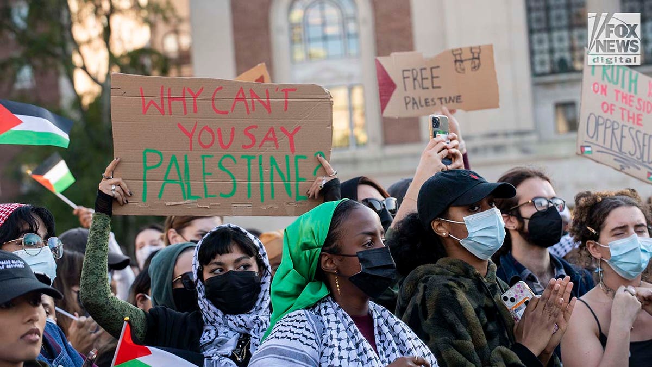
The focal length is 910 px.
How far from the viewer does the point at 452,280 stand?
12.9 ft

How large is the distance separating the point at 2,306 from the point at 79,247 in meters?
2.89

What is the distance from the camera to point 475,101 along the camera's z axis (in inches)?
250

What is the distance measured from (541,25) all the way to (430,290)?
22.8 metres

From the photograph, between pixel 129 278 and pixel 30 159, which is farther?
pixel 30 159

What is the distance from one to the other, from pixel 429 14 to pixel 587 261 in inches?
804

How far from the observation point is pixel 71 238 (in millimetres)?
6105

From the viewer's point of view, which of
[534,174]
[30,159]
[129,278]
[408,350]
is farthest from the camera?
[30,159]

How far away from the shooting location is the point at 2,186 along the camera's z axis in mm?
30891

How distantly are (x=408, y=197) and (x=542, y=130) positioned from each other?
2100 cm

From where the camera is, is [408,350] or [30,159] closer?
[408,350]

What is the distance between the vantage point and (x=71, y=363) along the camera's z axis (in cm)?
426

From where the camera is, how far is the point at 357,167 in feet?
81.0

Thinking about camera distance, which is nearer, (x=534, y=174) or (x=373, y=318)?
(x=373, y=318)

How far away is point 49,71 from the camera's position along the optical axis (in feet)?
87.1

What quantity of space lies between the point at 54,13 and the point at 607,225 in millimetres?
22428

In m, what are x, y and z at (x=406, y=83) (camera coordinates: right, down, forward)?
(0.57, -0.70, 6.37)

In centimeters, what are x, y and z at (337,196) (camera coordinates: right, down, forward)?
(6, 6, 444)

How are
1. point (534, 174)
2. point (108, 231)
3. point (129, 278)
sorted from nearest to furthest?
1. point (108, 231)
2. point (534, 174)
3. point (129, 278)

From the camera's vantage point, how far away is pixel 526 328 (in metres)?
3.99

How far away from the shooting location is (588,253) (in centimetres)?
505

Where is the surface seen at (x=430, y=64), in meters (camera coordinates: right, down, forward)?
(0.74, -0.84, 6.45)

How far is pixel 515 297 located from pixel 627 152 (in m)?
2.67
